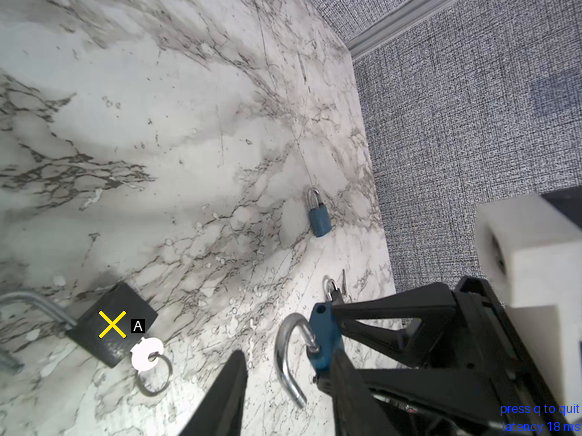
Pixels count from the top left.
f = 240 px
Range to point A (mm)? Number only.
128
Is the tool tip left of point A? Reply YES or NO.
NO
